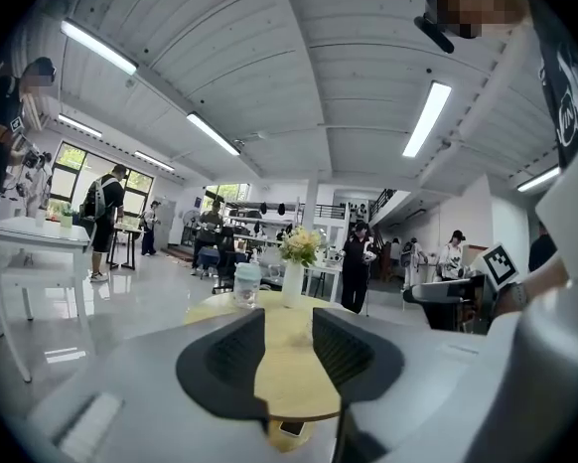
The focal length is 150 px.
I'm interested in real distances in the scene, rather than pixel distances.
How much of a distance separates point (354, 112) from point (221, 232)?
2.91 m

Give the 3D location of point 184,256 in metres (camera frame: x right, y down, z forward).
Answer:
(-3.165, 0.743, 3.961)

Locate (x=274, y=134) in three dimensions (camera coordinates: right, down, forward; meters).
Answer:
(-0.274, -1.804, 2.511)

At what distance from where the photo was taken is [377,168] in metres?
2.90

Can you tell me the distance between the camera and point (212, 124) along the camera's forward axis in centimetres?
228.3

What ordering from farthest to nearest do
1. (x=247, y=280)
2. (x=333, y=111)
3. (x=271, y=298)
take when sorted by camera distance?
(x=333, y=111)
(x=271, y=298)
(x=247, y=280)

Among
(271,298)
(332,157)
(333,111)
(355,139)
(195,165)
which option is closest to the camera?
(271,298)

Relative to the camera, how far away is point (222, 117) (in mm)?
2125

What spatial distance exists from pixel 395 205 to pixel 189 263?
6438 mm

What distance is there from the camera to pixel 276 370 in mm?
217

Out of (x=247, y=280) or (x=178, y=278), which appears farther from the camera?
(x=178, y=278)

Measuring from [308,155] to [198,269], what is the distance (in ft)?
11.67

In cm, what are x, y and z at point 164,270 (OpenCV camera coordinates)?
(-275.6, 84.2, 269.2)

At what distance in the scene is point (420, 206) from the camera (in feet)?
13.01

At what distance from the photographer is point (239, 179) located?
4.38 meters

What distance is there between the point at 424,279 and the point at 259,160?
5593 mm

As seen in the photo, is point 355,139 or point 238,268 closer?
point 238,268

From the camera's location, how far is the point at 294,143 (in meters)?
2.71

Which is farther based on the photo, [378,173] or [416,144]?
[378,173]

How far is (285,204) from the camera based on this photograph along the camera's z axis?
3.21 m

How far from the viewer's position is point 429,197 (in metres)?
3.31

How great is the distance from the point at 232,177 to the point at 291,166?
6.533 ft

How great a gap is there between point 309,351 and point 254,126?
3.04m
